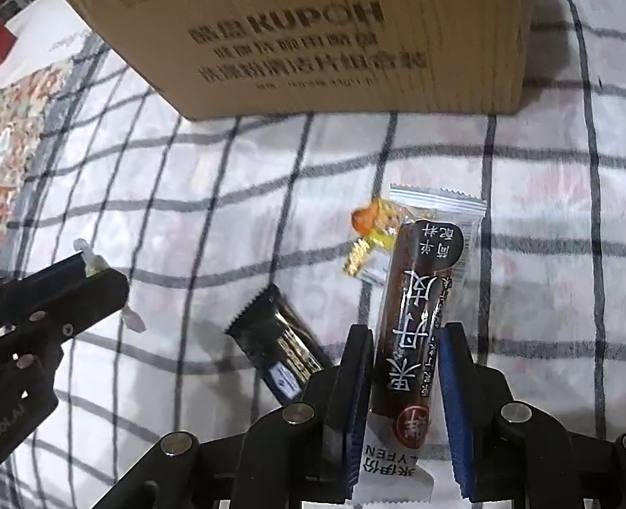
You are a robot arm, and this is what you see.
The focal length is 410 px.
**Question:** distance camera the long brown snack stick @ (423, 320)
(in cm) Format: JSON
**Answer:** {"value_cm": 11.8}

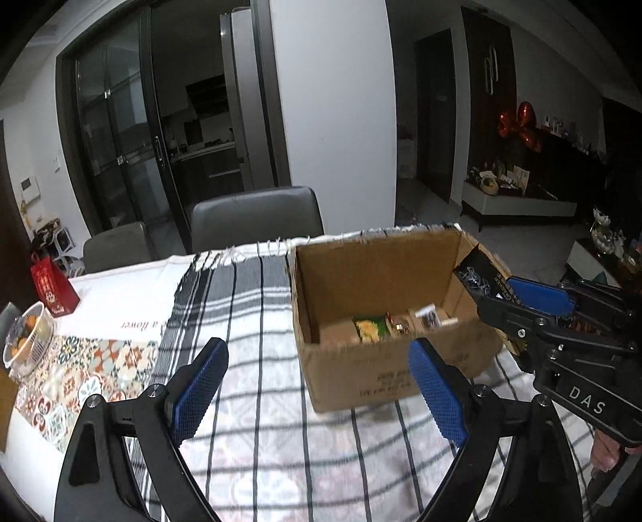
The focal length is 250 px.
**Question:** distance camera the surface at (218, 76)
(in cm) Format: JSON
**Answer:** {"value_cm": 228.9}

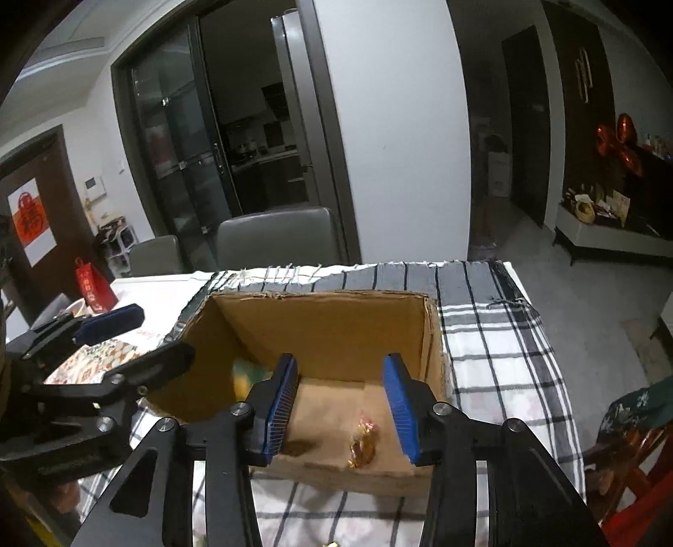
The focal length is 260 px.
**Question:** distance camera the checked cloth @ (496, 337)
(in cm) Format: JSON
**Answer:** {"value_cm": 33.4}

